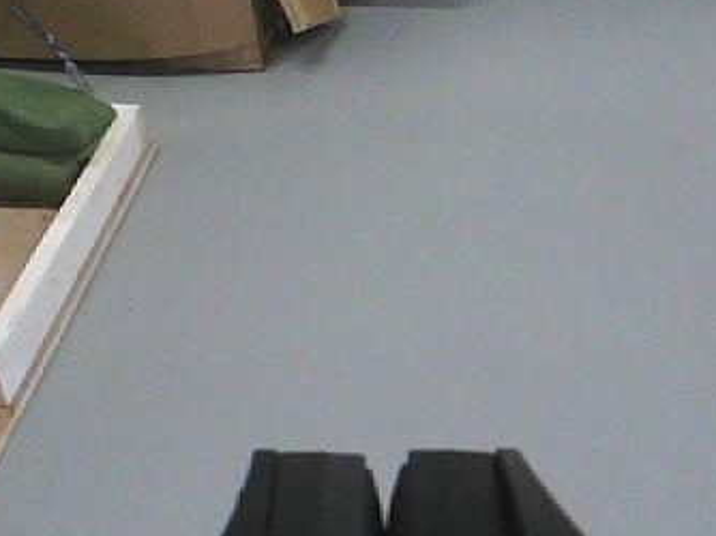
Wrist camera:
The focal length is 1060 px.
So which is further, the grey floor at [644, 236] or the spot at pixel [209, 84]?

the spot at pixel [209, 84]

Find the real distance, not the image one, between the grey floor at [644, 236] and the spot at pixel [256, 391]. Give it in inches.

about 26.6 inches

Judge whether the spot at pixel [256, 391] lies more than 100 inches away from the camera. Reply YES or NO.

NO

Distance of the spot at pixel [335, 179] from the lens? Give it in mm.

about 1848 millimeters

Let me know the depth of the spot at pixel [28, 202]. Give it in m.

about 1.778 meters

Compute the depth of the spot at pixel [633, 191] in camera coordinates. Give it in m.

about 1.779 meters

